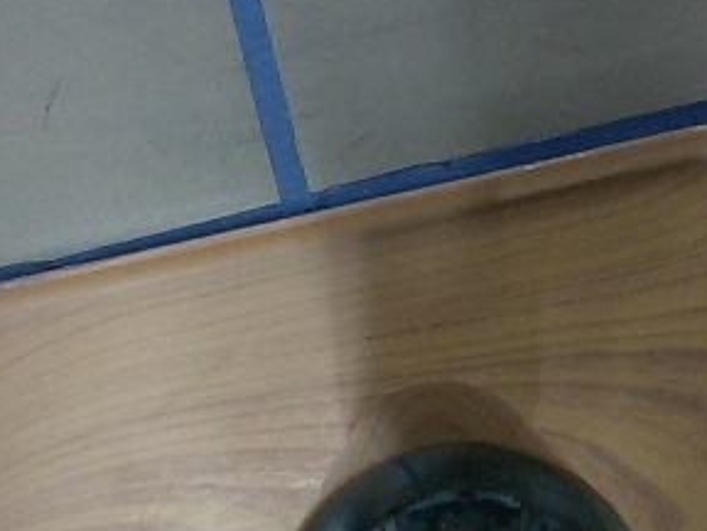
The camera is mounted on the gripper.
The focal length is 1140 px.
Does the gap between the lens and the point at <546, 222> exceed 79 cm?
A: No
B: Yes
A
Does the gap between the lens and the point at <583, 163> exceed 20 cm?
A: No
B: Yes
B
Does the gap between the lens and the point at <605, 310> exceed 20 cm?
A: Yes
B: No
A
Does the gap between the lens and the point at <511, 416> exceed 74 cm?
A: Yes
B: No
B
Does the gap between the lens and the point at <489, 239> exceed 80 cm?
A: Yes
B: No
B
